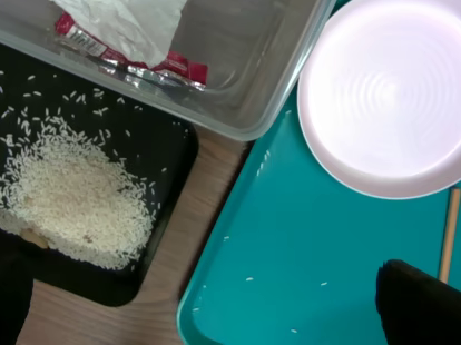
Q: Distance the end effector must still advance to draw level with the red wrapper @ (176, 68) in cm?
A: ~21.5 cm.
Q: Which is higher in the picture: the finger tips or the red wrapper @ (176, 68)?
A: The red wrapper @ (176, 68).
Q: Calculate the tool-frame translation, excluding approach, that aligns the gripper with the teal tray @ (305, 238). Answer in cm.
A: Right 9.8 cm; down 16.5 cm.
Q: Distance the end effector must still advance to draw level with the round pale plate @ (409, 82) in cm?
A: ~24.7 cm.
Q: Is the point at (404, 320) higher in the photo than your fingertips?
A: No.
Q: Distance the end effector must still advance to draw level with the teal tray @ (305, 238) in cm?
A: ~20.7 cm.
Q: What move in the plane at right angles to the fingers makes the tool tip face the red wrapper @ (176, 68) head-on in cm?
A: Left 2.3 cm; up 0.1 cm.
